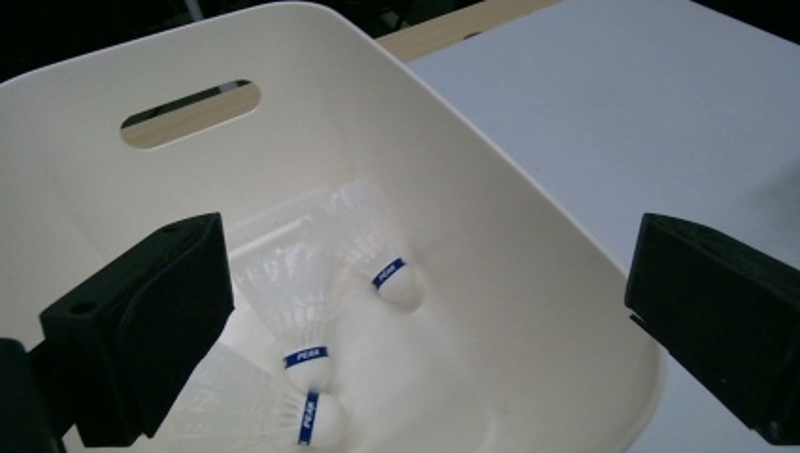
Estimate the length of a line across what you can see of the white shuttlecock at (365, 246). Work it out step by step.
Actual size ≈ 4.1 cm
Opposite edges: (342, 258), (392, 234)
Size in pixels = √((392 − 342)² + (258 − 234)²) = 55 px
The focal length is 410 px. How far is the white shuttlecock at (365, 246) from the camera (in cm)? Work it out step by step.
Distance = focal length × actual size ÷ size in pixels = 410 × 4.1 ÷ 55 = 30.6 cm
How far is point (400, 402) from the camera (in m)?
0.240
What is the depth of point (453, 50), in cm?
46.9
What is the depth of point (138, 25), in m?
1.597
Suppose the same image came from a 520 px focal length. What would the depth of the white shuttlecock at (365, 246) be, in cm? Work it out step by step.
Distance = focal length × actual size ÷ size in pixels = 520 × 4.1 ÷ 55 = 38.8 cm
